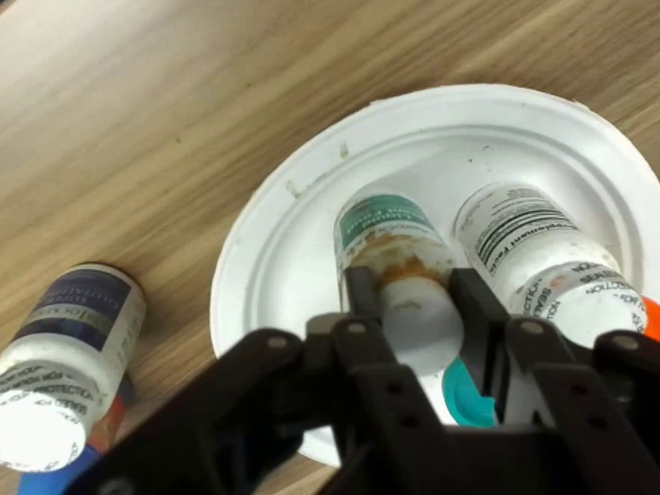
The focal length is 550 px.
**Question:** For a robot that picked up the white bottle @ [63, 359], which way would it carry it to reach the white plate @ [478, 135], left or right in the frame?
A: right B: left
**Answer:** A

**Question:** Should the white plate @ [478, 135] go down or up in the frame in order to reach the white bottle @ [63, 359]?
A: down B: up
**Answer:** A

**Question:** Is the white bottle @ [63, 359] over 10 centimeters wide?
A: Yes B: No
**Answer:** B

